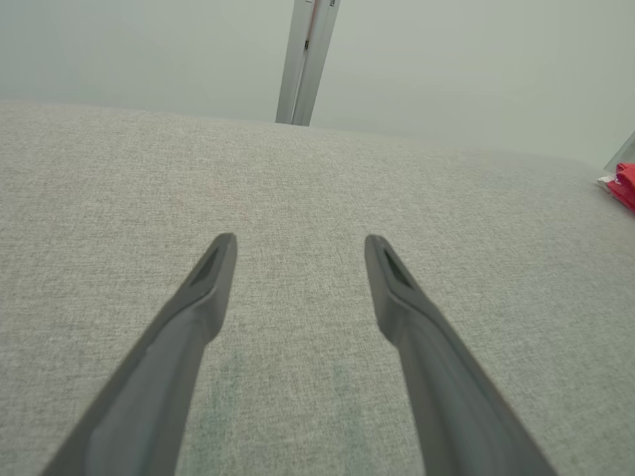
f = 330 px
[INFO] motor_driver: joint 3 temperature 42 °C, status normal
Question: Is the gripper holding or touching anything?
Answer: The gripper is open with nothing between its fingers.

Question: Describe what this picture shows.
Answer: Two dark gripper fingers reach over a mostly bare grey textured surface, with a pale wall and a metal upright behind it and part of something red at the right edge.

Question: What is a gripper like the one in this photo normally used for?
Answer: grasping and picking up objects

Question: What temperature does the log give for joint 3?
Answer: 42 °C

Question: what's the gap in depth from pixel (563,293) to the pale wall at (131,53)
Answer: Approx. 27.6 cm.

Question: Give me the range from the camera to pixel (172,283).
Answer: Approx. 15.6 cm.

